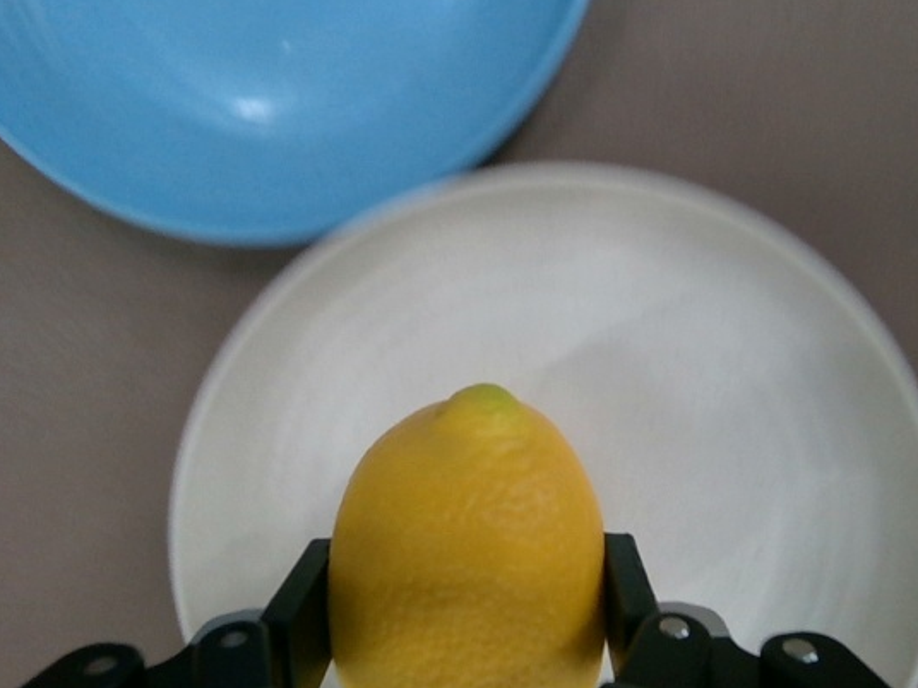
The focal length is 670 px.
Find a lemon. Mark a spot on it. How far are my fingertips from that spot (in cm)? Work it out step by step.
Where the fingertips would meet: at (471, 563), depth ≈ 16.4 cm
Lemon: at (470, 541), depth ≈ 12.0 cm
Ahead = object depth - fingertip depth = 12.0 - 16.4 = -4.4 cm
Right of the fingertips ≈ 0.3 cm
Down from the fingertips ≈ -2.0 cm
Straight-line distance = sqrt(ahead^2 + right^2 + down^2) = sqrt((-4.4)^2 + 0.3^2 + (-2.0)^2) = 4.8 cm
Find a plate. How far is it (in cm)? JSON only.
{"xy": [230, 76], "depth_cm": 19.8}
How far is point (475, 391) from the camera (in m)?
0.14
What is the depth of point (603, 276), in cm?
20.0
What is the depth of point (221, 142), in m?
0.20
